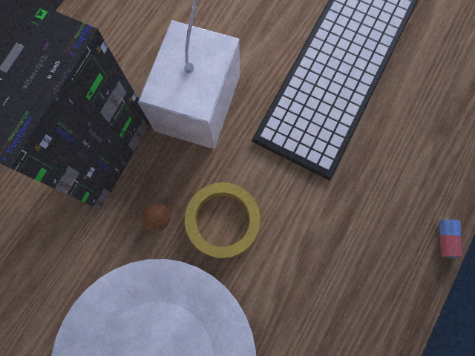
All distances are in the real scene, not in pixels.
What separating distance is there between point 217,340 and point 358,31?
0.512m

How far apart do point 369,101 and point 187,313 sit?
16.40 inches

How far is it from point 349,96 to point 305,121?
0.080 metres

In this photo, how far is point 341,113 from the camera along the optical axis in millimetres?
577

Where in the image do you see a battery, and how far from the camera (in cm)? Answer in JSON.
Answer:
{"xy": [450, 238], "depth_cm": 52.3}

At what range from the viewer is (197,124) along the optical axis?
50.0 centimetres

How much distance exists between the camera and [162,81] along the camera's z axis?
1.617 ft

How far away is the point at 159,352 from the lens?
20.05 inches

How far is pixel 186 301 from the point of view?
522 millimetres

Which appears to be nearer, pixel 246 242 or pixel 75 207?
pixel 246 242

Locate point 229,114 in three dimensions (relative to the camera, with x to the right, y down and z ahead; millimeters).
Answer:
(-12, -99, 596)

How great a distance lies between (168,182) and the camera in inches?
22.44

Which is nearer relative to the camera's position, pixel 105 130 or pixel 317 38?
pixel 105 130

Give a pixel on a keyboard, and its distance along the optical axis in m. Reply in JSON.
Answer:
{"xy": [332, 82], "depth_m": 0.589}

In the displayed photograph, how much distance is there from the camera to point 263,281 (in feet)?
1.753

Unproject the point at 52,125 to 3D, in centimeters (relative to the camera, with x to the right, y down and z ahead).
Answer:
(-17.8, -5.0, 36.8)

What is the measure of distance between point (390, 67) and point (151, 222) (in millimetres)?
442

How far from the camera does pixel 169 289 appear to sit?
524mm
